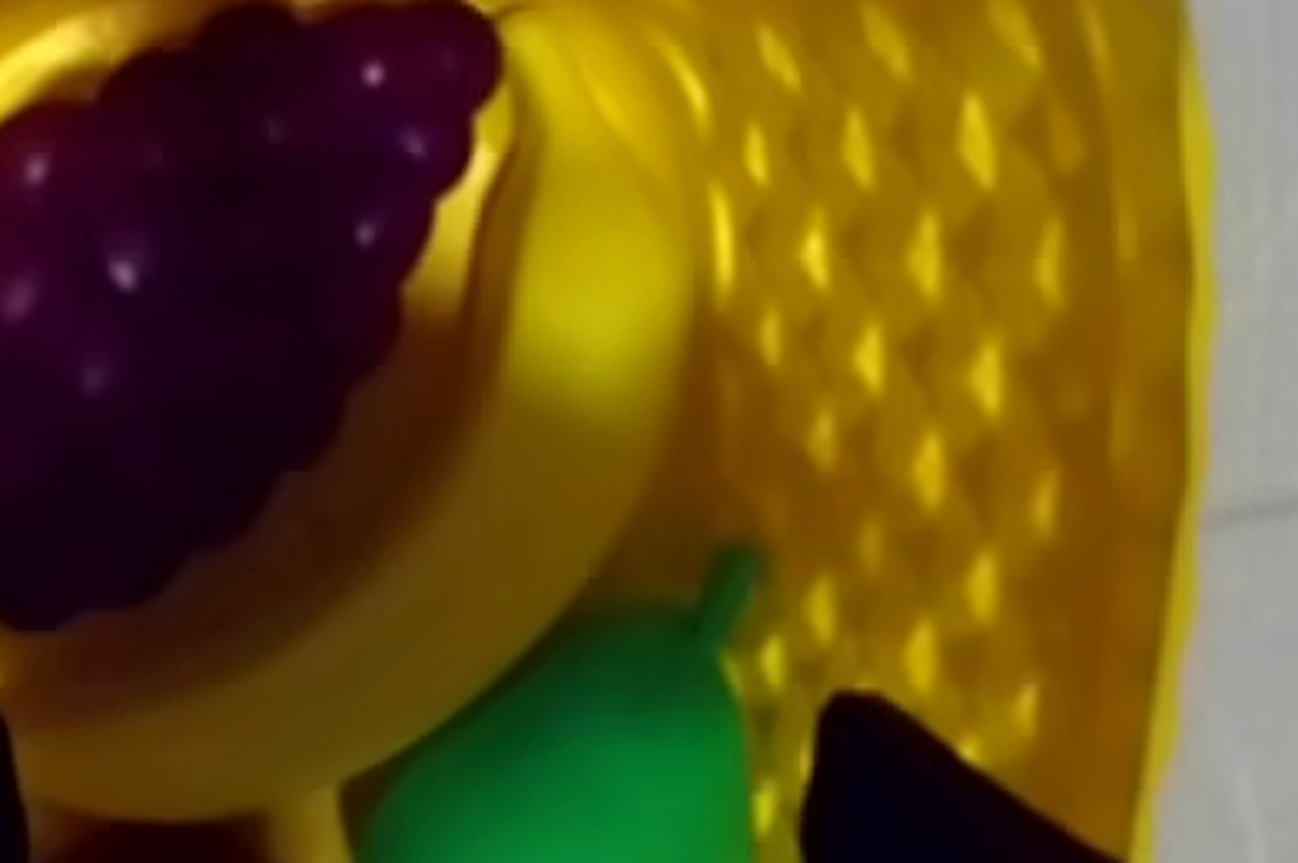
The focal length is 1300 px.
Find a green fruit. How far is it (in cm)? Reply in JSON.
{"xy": [556, 844], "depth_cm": 16.5}
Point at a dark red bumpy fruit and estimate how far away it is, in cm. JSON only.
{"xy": [114, 330], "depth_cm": 15.3}
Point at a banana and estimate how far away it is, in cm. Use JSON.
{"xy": [293, 708], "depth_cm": 18.6}
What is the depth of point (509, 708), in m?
0.18
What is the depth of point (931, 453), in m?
0.17
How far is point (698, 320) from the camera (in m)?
0.20
